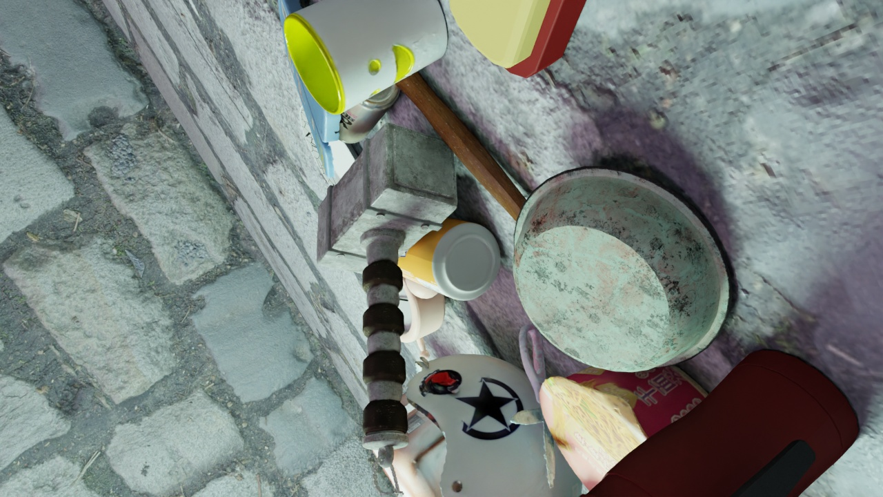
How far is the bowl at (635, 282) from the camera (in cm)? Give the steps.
Opposite edges: (513, 274), (728, 274)
Actual span ≈ 14.6 cm
Span in pixels = 728 - 513 = 215 px
Focal length ≈ 630 px
Distance from the camera = focal length * actual span / span in pixels = 630 * 14.6 / 215 = 42.8 cm
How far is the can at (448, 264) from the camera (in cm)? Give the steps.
Opposite edges: (398, 260), (500, 259)
Actual span ≈ 11.1 cm
Span in pixels = sqrt((500 - 398)^2 + (260 - 259)^2) = 102 px
Distance from the camera = focal length * actual span / span in pixels = 630 * 11.1 / 102 = 68.6 cm
